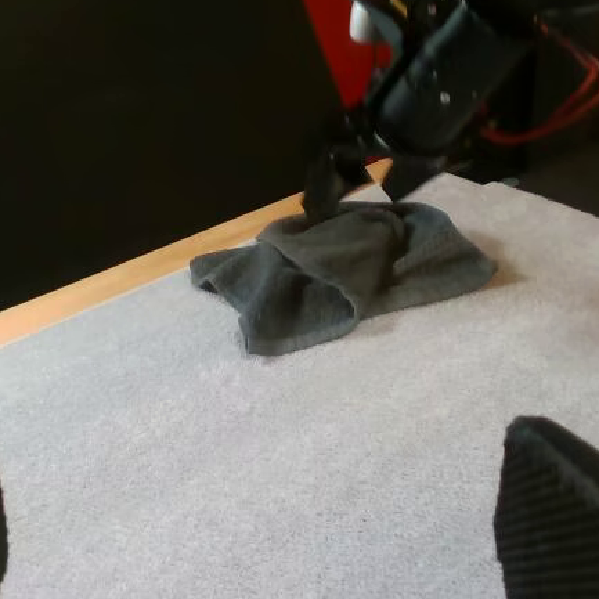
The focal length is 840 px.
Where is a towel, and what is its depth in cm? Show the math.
Position in the image: (309, 280)
Edge pixels: (233, 305), (454, 228)
Apparent span = sqrt((454 - 233)**2 + (305 - 228)**2) = 234 px
True span ~ 20.2 cm
Depth = focal length * true span / apparent span = 840 * 20.2 / 234 = 72.5 cm
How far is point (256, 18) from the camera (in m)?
1.435
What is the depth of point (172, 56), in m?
1.353
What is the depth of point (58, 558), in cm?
50.0
